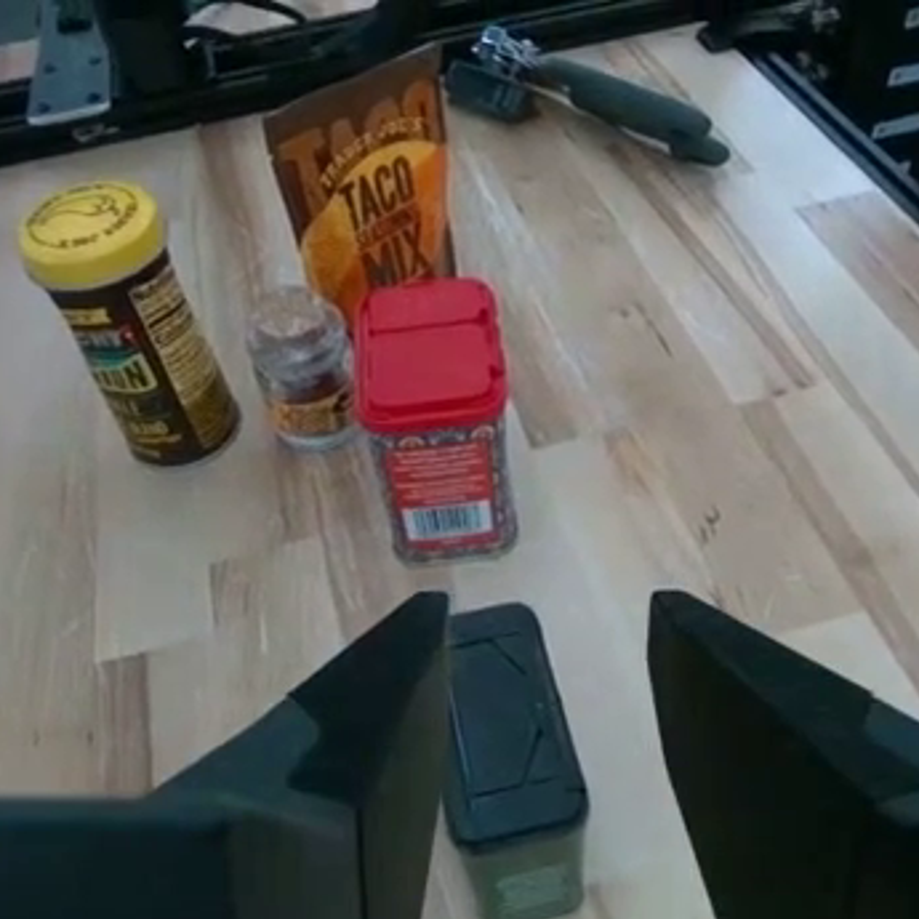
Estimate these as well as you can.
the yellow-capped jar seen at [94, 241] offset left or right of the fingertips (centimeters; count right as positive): -14.0
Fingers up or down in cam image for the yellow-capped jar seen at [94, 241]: up
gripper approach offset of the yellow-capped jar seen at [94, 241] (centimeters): 19.9
